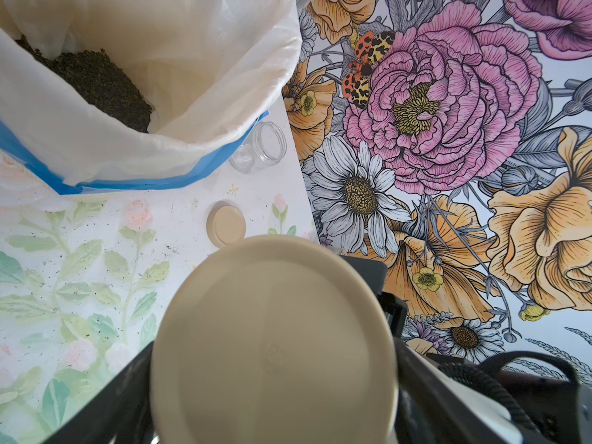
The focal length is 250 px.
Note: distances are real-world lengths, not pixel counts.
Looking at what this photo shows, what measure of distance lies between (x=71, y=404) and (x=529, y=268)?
2.592 ft

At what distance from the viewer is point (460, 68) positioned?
510mm

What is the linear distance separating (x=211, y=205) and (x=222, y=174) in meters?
0.072

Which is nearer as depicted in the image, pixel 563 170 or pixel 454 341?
pixel 563 170

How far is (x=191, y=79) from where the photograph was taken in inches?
12.58

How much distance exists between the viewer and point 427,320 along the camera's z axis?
2.237 ft

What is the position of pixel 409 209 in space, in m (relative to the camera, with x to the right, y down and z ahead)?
(0.276, -0.030, 0.637)

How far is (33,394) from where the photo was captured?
0.895 feet

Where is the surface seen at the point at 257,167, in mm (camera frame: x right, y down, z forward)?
(-94, -122, 580)

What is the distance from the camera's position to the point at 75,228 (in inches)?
12.57

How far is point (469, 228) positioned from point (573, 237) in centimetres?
14.8

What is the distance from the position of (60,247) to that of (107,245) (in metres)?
0.052

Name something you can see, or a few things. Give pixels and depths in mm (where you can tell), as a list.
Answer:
- flat tan lid (276, 337)
- loose lid (226, 224): 491 mm
- empty jar (259, 152): 478 mm

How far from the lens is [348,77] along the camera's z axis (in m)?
0.639

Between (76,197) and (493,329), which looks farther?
(493,329)

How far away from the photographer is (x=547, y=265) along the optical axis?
0.518 meters

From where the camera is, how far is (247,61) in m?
0.250

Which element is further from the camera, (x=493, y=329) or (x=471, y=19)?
(x=493, y=329)
